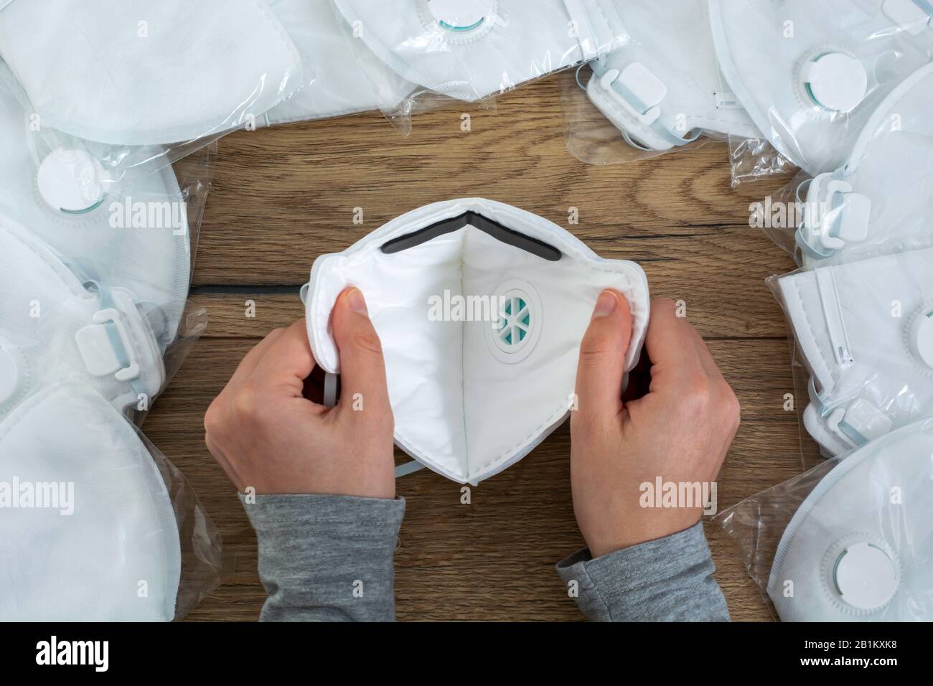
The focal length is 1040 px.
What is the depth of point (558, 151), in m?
0.545
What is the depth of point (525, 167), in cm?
54.4
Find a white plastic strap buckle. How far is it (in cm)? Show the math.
Position in the image: (852, 418)
Opposite edges: (810, 400), (889, 432)
Apparent size = sqrt((889 - 810)**2 + (432 - 400)**2) = 85 px
True size ~ 4.4 cm
Distance from the camera = focal length * true size / apparent size = 1040 * 4.4 / 85 = 53.8 cm
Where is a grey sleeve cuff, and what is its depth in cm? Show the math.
Position in the image: (649, 580)
Opposite edges: (565, 583), (714, 580)
Apparent size = sqrt((714 - 565)**2 + (583 - 580)**2) = 149 px
True size ~ 7.0 cm
Distance from the camera = focal length * true size / apparent size = 1040 * 7.0 / 149 = 48.9 cm
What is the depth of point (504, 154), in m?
0.544
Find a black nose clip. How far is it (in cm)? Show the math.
Position in the image: (479, 225)
Opposite edges: (383, 244), (560, 253)
Apparent size = sqrt((560 - 383)**2 + (253 - 244)**2) = 177 px
True size ~ 8.4 cm
Distance from the camera = focal length * true size / apparent size = 1040 * 8.4 / 177 = 49.4 cm
